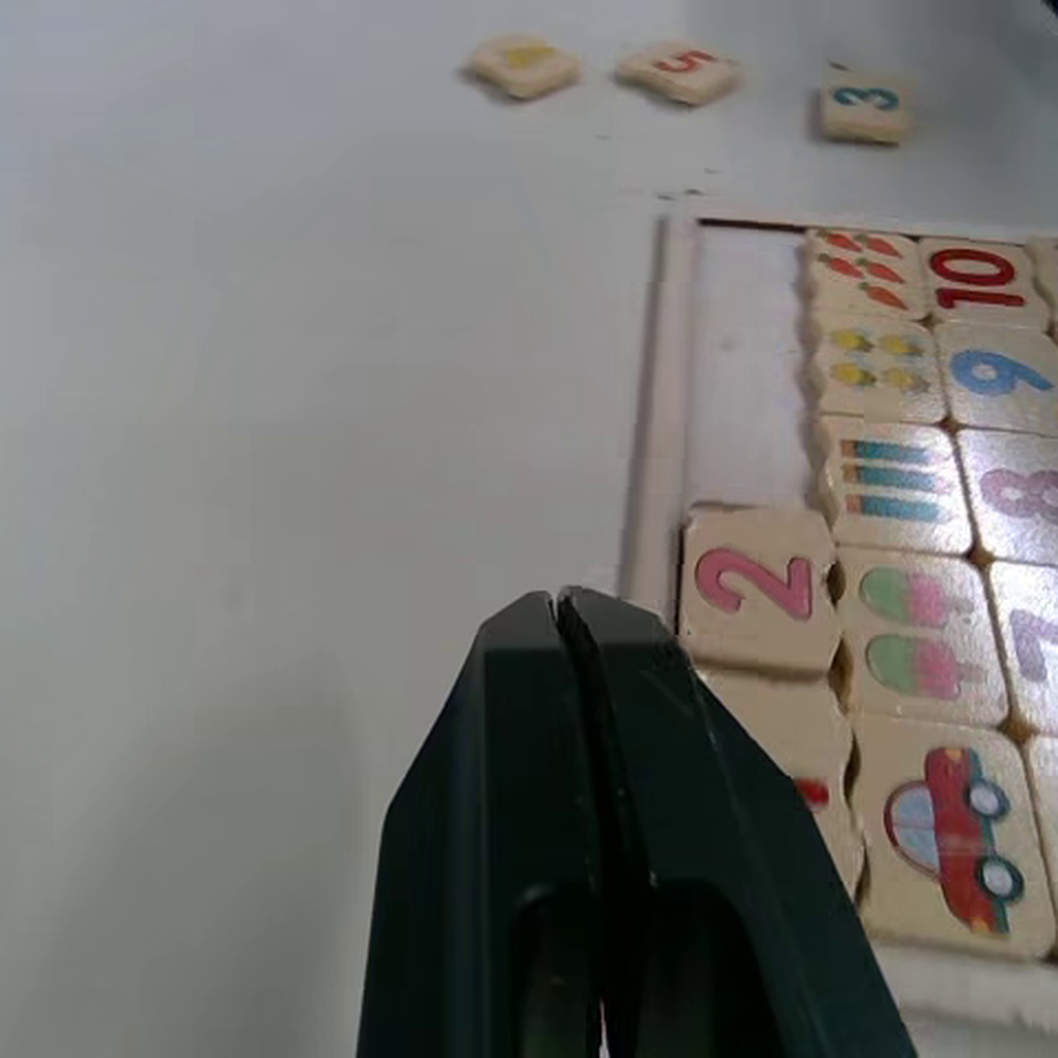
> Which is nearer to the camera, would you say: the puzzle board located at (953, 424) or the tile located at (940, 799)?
tile
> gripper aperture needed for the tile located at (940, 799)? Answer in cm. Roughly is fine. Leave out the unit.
3
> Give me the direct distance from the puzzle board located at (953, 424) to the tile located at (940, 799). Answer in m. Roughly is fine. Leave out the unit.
0.09
